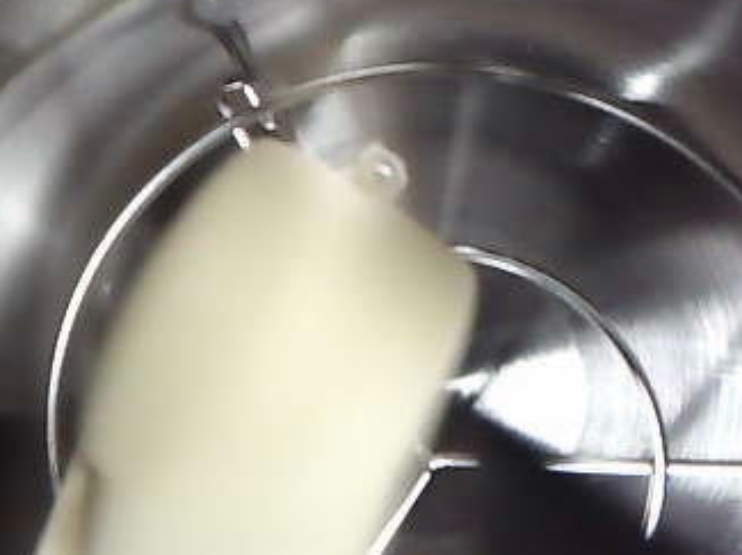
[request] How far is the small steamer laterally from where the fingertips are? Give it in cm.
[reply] 2.9 right
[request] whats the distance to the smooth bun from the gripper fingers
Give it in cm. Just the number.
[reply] 2.0
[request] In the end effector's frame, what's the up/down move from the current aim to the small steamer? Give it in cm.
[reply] 4.1 up
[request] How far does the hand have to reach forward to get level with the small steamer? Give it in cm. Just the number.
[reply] 1.8
